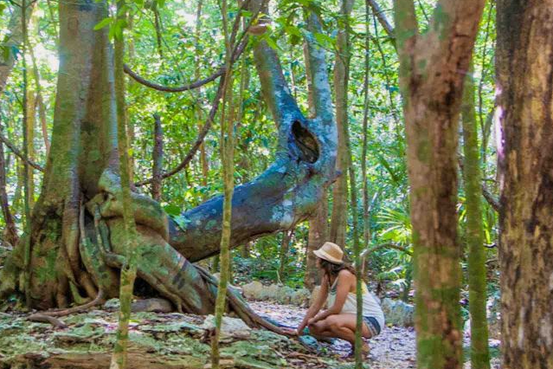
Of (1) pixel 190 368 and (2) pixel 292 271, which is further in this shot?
(2) pixel 292 271

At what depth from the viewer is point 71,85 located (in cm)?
608

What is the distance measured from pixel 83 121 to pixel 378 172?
24.1 feet

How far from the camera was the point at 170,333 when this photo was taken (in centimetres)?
479

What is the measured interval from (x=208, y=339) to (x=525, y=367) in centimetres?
275

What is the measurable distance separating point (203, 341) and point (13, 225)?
3093 mm

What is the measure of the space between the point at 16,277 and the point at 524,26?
4.73 m

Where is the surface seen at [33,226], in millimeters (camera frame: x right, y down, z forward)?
(-1968, 339, 5901)

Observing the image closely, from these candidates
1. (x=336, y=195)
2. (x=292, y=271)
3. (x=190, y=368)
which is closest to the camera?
(x=190, y=368)

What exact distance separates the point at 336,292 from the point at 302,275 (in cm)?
525

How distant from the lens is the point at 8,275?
598cm

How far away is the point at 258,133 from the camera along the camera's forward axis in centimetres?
901

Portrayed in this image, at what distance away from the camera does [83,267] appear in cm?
576

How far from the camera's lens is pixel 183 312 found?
5655 mm

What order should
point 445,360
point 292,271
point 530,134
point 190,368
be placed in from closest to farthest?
point 445,360 → point 530,134 → point 190,368 → point 292,271

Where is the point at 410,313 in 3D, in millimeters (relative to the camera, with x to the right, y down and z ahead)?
(1381, 1331, 7626)

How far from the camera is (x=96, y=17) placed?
20.4ft

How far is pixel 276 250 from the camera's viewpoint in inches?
460

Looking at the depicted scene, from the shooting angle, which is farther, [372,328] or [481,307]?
[372,328]

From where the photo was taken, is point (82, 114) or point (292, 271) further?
point (292, 271)

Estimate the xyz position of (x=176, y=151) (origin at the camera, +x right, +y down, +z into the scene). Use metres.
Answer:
(-1.49, -0.50, 10.86)

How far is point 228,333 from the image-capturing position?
4.96 meters

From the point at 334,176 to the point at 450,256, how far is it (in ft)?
17.3
